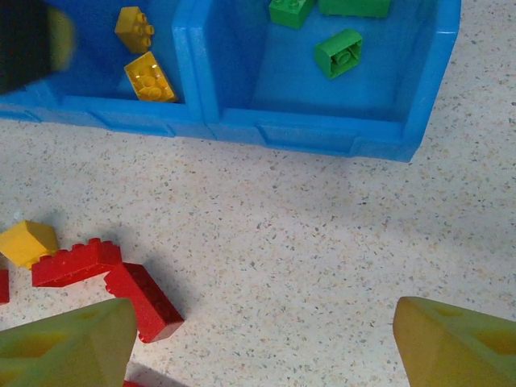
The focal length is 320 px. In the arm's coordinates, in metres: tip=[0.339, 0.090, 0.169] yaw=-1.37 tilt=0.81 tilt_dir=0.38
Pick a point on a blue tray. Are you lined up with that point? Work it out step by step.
Blue tray: pixel (244, 74)
Going straight down, the gripper lands at: (301, 308)
Gap right in the picture ~ -0.037 m
Gap up in the picture ~ 0.189 m
Picture right, in the arm's axes = (cos(yaw), sin(yaw)) = (cos(-1.37), sin(-1.37)) = (0.199, -0.980)
Picture up, in the arm's axes = (-sin(yaw), cos(yaw)) = (0.980, 0.199)
Move = gap right * picture right + gap up * picture up = -0.037 * (0.199, -0.980) + 0.189 * (0.980, 0.199) = (0.178, 0.074) m
Target = tip + move = (0.339, 0.090) + (0.178, 0.074) = (0.517, 0.164) m
Distance to move = sqrt(0.178**2 + 0.074**2) = 0.193 m
Lined up (within 0.02 m)? 0.193 >= 0.02, so no
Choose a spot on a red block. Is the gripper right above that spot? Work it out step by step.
Red block: pixel (130, 281)
Going straight down, the gripper lands at: (301, 308)
Gap right in the picture ~ -0.128 m
Gap up in the picture ~ 0.020 m
Picture right, in the arm's axes = (cos(yaw), sin(yaw)) = (cos(-1.37), sin(-1.37)) = (0.199, -0.980)
Picture up, in the arm's axes = (-sin(yaw), cos(yaw)) = (0.980, 0.199)
Move = gap right * picture right + gap up * picture up = -0.128 * (0.199, -0.980) + 0.020 * (0.980, 0.199) = (-0.006, 0.129) m
Target = tip + move = (0.339, 0.090) + (-0.006, 0.129) = (0.333, 0.219) m
Distance to move = sqrt((-0.006)**2 + 0.129**2) = 0.129 m
Lined up (within 0.02 m)? 0.129 >= 0.02, so no
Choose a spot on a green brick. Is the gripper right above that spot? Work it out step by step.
Green brick: pixel (287, 12)
Going straight down, the gripper lands at: (301, 308)
Gap right in the picture ~ 0.001 m
Gap up in the picture ~ 0.264 m
Picture right, in the arm's axes = (cos(yaw), sin(yaw)) = (cos(-1.37), sin(-1.37)) = (0.199, -0.980)
Picture up, in the arm's axes = (-sin(yaw), cos(yaw)) = (0.980, 0.199)
Move = gap right * picture right + gap up * picture up = 0.001 * (0.199, -0.980) + 0.264 * (0.980, 0.199) = (0.259, 0.052) m
Target = tip + move = (0.339, 0.090) + (0.259, 0.052) = (0.598, 0.142) m
Distance to move = sqrt(0.259**2 + 0.052**2) = 0.264 m
Lined up (within 0.02 m)? 0.264 >= 0.02, so no
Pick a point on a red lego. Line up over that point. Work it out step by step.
Red lego: pixel (4, 273)
Going straight down, the gripper lands at: (301, 308)
Gap right in the picture ~ -0.280 m
Gap up in the picture ~ 0.030 m
Picture right, in the arm's axes = (cos(yaw), sin(yaw)) = (cos(-1.37), sin(-1.37)) = (0.199, -0.980)
Picture up, in the arm's axes = (-sin(yaw), cos(yaw)) = (0.980, 0.199)
Move = gap right * picture right + gap up * picture up = -0.280 * (0.199, -0.980) + 0.030 * (0.980, 0.199) = (-0.026, 0.280) m
Target = tip + move = (0.339, 0.090) + (-0.026, 0.280) = (0.313, 0.370) m
Distance to move = sqrt((-0.026)**2 + 0.280**2) = 0.281 m
Lined up before moving (within 0.02 m)? 0.281 >= 0.02, so no
